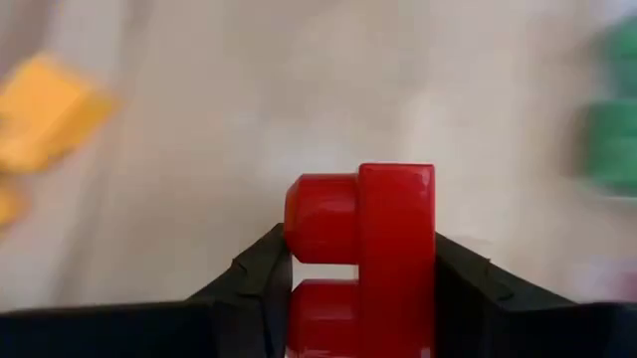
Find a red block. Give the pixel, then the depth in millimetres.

column 368, row 258, 77 mm

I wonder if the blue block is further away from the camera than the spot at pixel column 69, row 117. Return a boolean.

I don't see a blue block.

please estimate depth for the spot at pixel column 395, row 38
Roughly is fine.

Its depth is about 233 mm.

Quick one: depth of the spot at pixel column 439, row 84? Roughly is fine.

Maybe 240 mm.

